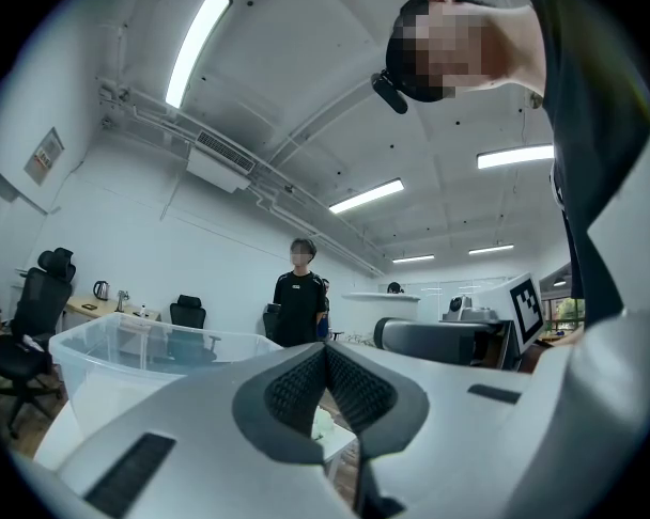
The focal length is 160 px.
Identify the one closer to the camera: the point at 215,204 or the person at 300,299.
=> person at 300,299
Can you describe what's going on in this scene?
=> A wide-angle view from just behind a gripper shows a white room with long ceiling lights, pipes and black office chairs. A person in dark clothes stands in the middle of the room, while another person leans in close at the upper right. A clear plastic bin sits to the left, and a black-and-white square marker is visible on the right.
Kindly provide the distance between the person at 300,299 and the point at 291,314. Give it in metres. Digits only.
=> 0.16
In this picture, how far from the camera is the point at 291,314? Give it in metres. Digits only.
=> 1.33
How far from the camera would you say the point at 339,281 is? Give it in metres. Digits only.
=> 4.44
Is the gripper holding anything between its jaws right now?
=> No, nothing visible
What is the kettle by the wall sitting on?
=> A wooden-topped table
